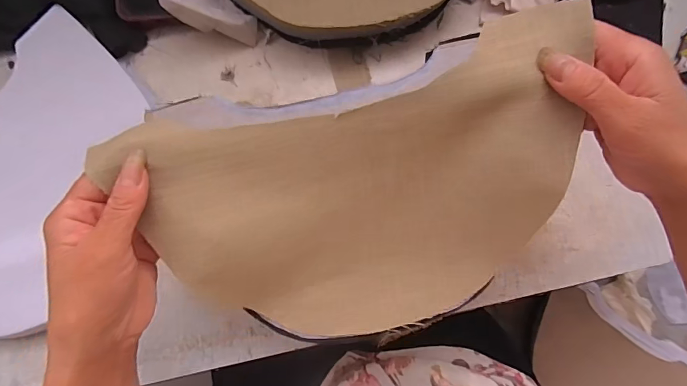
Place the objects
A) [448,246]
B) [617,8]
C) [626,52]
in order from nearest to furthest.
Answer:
1. [626,52]
2. [448,246]
3. [617,8]

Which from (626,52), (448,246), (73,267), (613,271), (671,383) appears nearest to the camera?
(626,52)

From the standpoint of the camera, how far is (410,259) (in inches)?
11.52

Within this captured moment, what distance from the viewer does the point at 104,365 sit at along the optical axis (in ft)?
0.797

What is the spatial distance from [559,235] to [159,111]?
366 millimetres

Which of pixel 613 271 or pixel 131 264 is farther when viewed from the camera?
pixel 613 271

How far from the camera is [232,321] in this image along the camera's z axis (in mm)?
368

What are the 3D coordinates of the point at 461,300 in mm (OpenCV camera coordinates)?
(86, 77, 297)

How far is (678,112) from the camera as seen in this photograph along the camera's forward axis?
0.649 feet

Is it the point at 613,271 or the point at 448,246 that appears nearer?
the point at 448,246

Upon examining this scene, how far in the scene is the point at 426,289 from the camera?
0.297 metres

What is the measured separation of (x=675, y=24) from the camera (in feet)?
1.322

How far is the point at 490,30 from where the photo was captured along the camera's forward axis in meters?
0.232

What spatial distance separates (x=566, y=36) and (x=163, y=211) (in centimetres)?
25.9

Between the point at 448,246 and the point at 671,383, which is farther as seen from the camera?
the point at 671,383

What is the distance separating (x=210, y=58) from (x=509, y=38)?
29.6 cm

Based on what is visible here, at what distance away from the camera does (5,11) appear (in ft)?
1.306

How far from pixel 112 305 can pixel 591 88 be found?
27.9cm

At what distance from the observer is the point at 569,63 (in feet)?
0.697

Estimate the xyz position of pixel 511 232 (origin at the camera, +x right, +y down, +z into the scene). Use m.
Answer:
(0.113, 0.026, 0.271)

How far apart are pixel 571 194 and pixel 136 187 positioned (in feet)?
1.181

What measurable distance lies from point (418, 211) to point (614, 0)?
0.342 meters

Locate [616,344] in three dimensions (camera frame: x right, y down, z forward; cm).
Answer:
(45.0, 24.8, 67.1)
